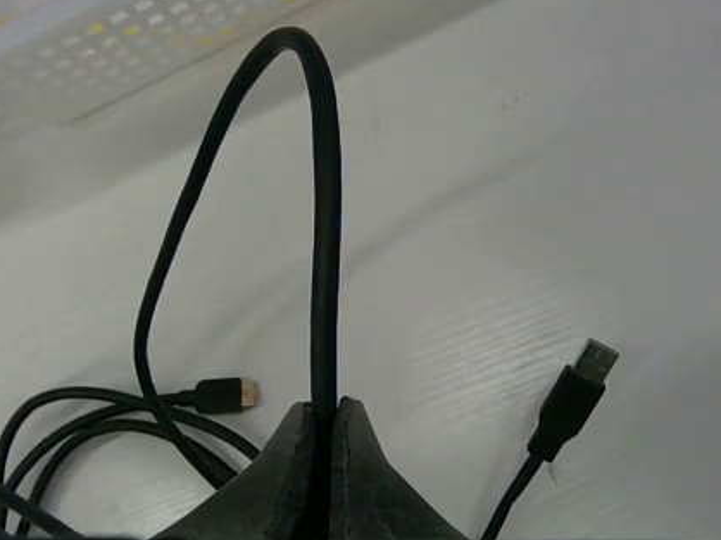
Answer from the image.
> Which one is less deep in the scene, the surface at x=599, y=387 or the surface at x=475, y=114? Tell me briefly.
the surface at x=599, y=387
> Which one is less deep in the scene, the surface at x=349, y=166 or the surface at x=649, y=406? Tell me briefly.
the surface at x=649, y=406
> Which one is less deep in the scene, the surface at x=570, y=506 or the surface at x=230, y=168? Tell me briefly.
the surface at x=570, y=506
